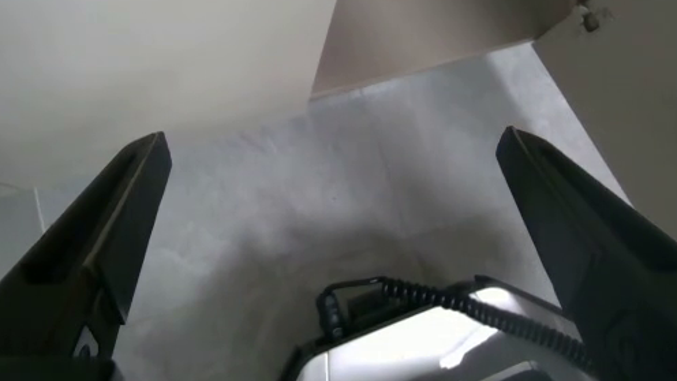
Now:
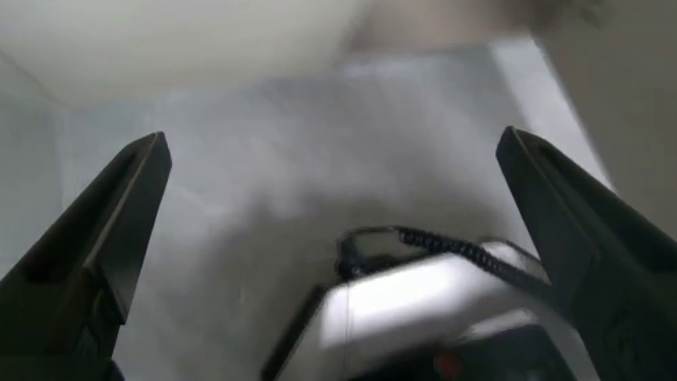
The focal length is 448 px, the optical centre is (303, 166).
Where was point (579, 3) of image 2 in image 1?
[575, 9]
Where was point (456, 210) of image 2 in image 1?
[458, 239]
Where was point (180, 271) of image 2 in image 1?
[168, 331]
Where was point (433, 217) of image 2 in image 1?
[433, 249]
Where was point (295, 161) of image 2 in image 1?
[280, 204]
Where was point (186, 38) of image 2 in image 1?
[129, 113]
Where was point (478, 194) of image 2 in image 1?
[481, 218]
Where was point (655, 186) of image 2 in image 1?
[676, 207]
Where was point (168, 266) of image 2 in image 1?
[155, 328]
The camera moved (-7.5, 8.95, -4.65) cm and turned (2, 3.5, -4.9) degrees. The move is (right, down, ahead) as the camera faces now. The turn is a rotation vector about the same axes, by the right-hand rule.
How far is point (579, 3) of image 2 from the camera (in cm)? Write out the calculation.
In image 1: (575, 9)
Lens distortion: small
Without the rotation = (575, 9) rotated by (-2, -3.5, 4.9) degrees = (547, 53)
Shift in y = 53 − 3 = 50 px
Pixels from centre = 53 − 166 = -113 px
Depth = (focal length × move down − pixels from centre × move ahead) ÷ shift = (448 × 8.95 − (-113) × (-4.65)) ÷ 50 = (4009.6 − 525.45) ÷ 50 = 3484.15 ÷ 50 = 69.7 cm
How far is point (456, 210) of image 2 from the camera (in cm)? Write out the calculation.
In image 1: (458, 239)
Lens distortion: small
Without the rotation = (458, 239) rotated by (-2, -3.5, 4.9) degrees = (422, 265)
Shift in y = 265 − 210 = 55 px
Pixels from centre = 265 − 166 = 99 px
Depth = (focal length × move down − pixels from centre × move ahead) ÷ shift = (448 × 8.95 − 99 × (-4.65)) ÷ 55 = (4009.6 − (-460.35)) ÷ 55 = 4469.95 ÷ 55 = 81.3 cm
